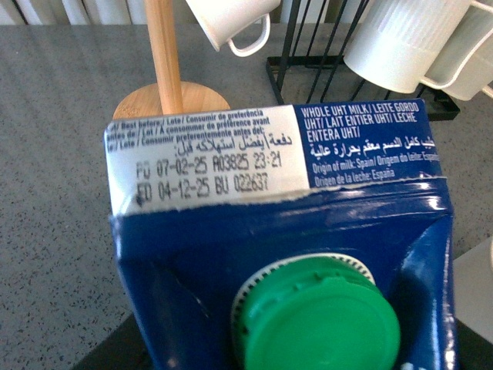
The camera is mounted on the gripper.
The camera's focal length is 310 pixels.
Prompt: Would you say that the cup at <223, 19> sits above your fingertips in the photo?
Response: Yes

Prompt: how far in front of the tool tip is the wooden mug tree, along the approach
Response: About 22.9 centimeters

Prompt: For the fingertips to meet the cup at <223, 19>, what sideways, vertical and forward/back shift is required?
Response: Left 2.6 centimeters; up 6.5 centimeters; forward 19.0 centimeters

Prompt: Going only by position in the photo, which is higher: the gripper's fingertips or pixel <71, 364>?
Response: The gripper's fingertips

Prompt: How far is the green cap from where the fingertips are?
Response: About 4.3 centimeters

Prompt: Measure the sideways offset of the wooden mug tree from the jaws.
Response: Left 8.5 centimeters

